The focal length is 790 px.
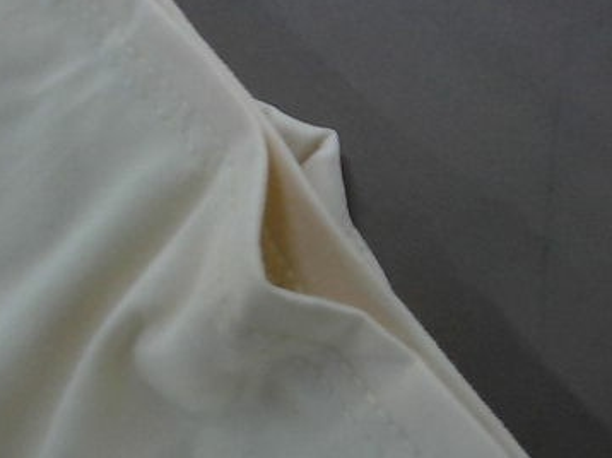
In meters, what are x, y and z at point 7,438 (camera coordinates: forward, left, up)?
(0.176, 0.065, -0.046)

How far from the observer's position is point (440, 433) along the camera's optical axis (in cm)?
16.3

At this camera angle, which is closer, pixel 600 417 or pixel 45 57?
pixel 600 417

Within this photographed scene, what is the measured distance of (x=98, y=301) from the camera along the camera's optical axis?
0.176 m

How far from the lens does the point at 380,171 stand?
6.76 inches

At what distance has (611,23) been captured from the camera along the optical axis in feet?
0.540

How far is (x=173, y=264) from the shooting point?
17.4 cm

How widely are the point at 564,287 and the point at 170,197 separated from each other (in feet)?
0.285

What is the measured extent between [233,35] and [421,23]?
0.140 ft

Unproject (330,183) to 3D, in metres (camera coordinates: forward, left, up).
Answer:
(0.171, -0.005, 0.010)

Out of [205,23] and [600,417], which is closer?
[600,417]

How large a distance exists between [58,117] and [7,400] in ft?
0.212

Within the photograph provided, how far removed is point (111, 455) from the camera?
0.174 m

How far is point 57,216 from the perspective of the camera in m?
0.179

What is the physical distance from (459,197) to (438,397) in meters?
0.042

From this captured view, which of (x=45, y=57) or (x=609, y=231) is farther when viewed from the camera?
(x=45, y=57)

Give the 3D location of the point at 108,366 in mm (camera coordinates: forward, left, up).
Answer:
(175, 43, -30)

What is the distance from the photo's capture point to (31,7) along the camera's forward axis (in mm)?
186

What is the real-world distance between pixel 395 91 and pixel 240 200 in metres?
0.042

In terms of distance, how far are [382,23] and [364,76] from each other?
0.041 ft

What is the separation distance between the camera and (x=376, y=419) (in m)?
0.166
